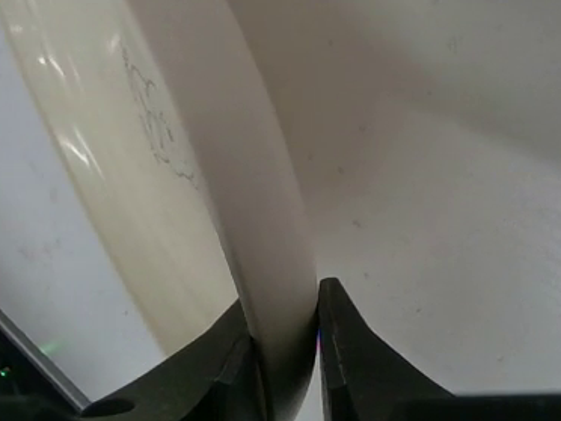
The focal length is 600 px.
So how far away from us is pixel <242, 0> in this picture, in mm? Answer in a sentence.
From the viewpoint of this photo, pixel <242, 0> is 209 millimetres away.
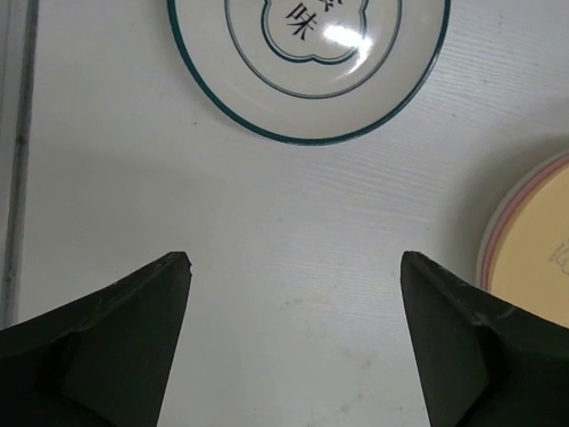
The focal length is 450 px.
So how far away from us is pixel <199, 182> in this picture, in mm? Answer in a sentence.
From the viewpoint of this photo, pixel <199, 182> is 325 millimetres away.
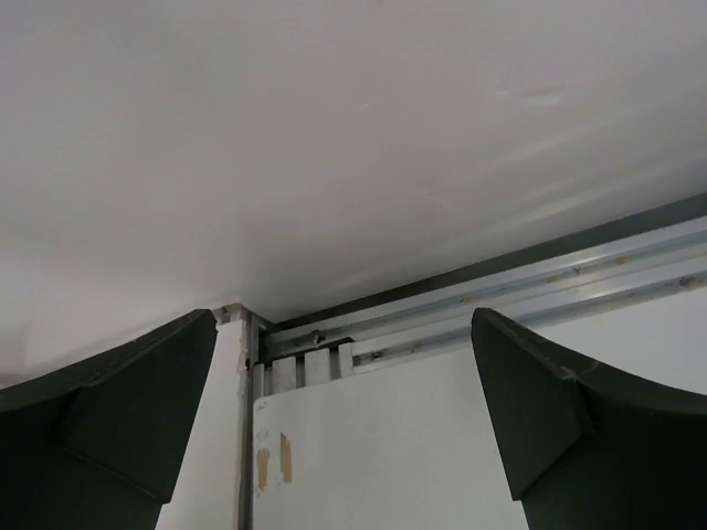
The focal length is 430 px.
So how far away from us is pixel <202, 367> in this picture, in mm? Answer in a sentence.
From the viewpoint of this photo, pixel <202, 367> is 141 millimetres away.
